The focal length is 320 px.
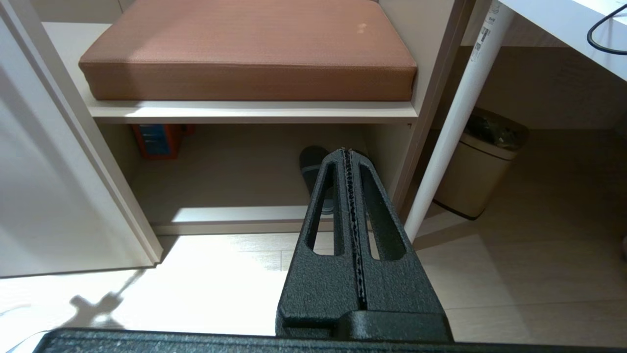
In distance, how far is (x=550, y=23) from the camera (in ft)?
1.021

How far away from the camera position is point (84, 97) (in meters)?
0.665

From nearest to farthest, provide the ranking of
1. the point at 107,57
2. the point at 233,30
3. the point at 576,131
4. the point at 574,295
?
1. the point at 107,57
2. the point at 233,30
3. the point at 574,295
4. the point at 576,131

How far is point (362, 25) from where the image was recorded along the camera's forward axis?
77.0cm

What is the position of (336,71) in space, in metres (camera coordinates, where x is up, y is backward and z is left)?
(0.221, -0.655, -0.048)

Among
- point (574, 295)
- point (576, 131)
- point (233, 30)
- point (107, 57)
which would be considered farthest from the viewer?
point (576, 131)

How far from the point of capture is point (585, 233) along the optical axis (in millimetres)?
993

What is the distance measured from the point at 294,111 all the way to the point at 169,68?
262 millimetres

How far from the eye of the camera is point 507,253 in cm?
93.0

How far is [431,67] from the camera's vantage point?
2.002 feet

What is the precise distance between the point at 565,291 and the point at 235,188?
3.231 feet

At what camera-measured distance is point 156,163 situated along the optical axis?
104.0 centimetres

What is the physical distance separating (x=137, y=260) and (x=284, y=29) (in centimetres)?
68.9

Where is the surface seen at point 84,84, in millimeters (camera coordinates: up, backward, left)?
(210, -697, 509)

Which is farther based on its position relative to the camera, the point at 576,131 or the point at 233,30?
the point at 576,131

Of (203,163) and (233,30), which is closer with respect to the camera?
(233,30)

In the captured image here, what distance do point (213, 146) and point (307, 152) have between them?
0.329 m

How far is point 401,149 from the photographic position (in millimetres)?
780

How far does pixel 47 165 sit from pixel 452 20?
0.781 m

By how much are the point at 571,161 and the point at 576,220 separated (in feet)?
1.040

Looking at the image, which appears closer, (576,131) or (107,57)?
(107,57)

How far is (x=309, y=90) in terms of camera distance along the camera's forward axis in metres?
0.681

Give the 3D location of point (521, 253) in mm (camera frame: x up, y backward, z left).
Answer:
(-224, -932, -619)
